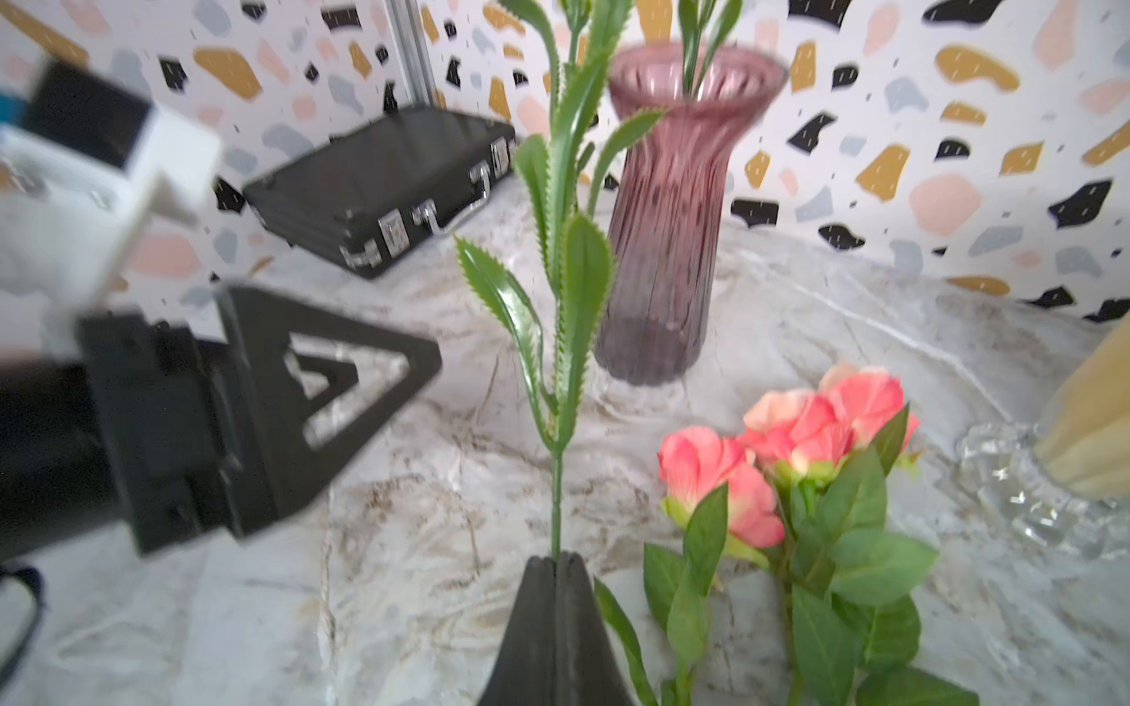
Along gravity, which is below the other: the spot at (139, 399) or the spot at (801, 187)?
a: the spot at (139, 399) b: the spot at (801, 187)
b

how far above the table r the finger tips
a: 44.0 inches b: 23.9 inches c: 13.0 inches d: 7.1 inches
d

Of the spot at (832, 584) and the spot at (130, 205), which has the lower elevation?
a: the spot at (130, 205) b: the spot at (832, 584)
b

